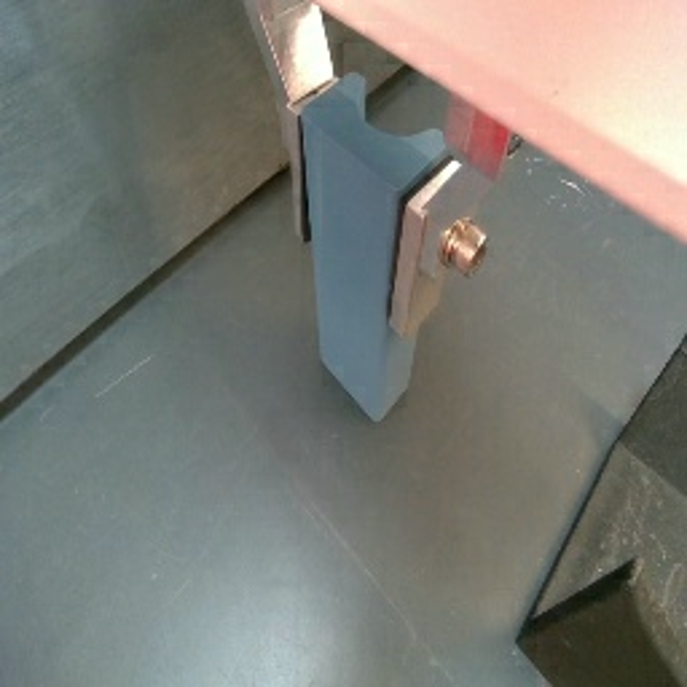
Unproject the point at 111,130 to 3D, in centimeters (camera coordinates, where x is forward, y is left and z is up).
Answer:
(20.9, 11.3, 8.1)

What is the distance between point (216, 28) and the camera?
231 millimetres

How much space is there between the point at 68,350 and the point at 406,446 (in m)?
0.173

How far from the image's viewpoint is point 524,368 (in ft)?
0.648

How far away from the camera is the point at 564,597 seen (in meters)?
0.149

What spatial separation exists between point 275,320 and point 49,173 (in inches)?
4.66

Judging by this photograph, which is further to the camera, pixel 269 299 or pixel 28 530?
pixel 269 299

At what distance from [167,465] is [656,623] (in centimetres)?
17.2

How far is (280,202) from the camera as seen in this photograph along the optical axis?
0.254 m

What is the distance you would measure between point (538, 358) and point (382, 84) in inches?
7.43

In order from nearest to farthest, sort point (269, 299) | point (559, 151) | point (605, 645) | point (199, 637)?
1. point (559, 151)
2. point (605, 645)
3. point (199, 637)
4. point (269, 299)

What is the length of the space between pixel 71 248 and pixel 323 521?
15.7 cm

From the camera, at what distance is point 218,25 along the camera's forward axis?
0.232 m

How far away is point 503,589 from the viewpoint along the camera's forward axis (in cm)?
15.7

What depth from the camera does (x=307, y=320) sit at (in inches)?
8.48

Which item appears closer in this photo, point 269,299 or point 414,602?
point 414,602

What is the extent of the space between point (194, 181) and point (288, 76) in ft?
0.420

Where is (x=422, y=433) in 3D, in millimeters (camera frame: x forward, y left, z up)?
(186, -39, -29)

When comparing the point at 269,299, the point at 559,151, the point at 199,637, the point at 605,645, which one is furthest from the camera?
the point at 269,299

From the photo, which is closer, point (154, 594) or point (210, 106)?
point (154, 594)

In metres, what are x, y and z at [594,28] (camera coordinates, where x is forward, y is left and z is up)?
(0.060, -0.037, 0.035)

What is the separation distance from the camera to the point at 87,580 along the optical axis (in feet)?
0.542

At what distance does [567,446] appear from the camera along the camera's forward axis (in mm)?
180
